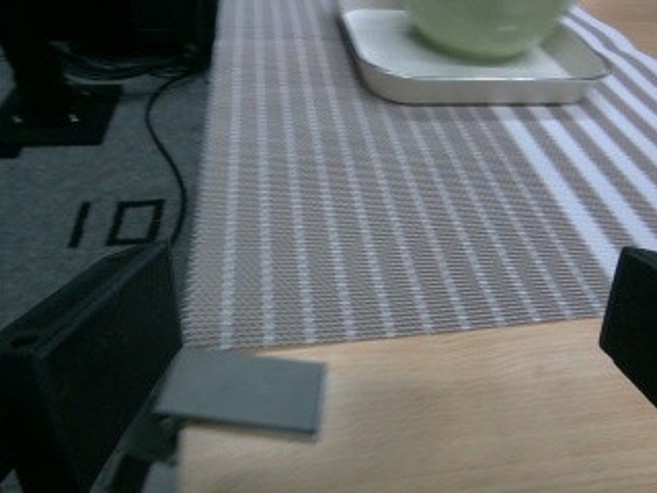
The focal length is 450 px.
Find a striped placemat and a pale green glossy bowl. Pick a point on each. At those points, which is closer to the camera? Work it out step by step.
Striped placemat: pixel (399, 220), depth ≈ 18.1 cm
Pale green glossy bowl: pixel (483, 29), depth ≈ 25.8 cm
Comparison: 18.1 < 25.8
Answer: striped placemat
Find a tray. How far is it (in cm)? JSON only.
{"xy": [407, 62], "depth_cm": 27.8}
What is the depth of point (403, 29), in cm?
31.1
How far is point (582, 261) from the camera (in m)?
0.173
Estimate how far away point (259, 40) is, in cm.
28.8
